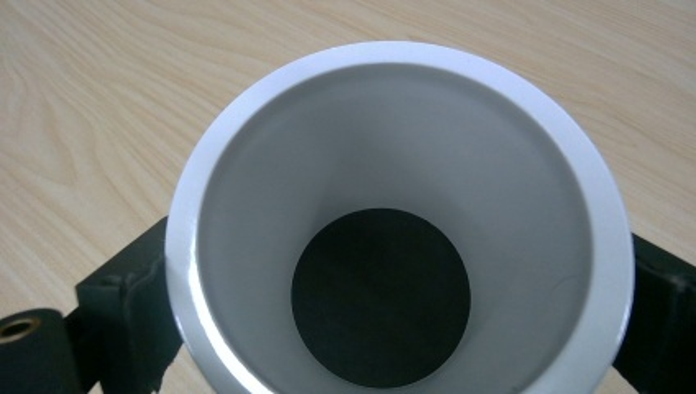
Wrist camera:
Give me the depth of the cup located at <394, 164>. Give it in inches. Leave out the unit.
4.1
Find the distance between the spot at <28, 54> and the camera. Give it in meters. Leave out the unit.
0.236
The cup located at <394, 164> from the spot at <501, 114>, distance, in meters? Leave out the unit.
0.034
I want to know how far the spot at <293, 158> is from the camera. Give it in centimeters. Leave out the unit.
9.4
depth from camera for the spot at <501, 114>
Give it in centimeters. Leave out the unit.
7.9
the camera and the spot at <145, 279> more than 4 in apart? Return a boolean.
false
